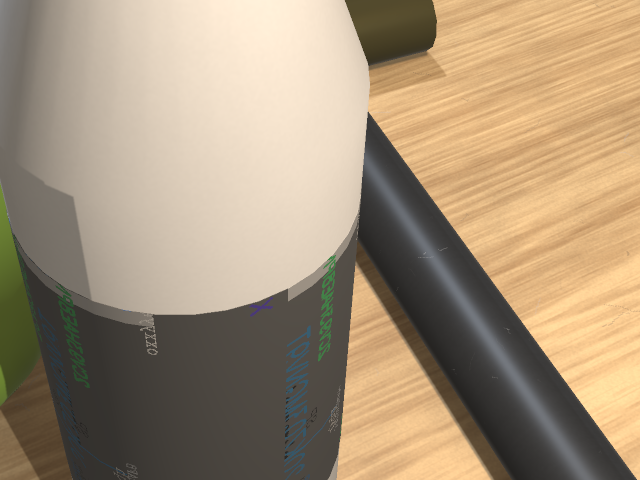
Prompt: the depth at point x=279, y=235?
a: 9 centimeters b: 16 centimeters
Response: b

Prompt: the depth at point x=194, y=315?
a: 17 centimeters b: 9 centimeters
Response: a

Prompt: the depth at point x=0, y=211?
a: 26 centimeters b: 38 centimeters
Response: a

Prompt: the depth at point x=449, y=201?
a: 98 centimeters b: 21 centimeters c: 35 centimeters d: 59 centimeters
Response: c

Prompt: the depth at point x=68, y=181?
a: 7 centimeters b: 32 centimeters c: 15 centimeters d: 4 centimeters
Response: c

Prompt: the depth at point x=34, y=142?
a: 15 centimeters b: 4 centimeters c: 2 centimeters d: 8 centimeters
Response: a

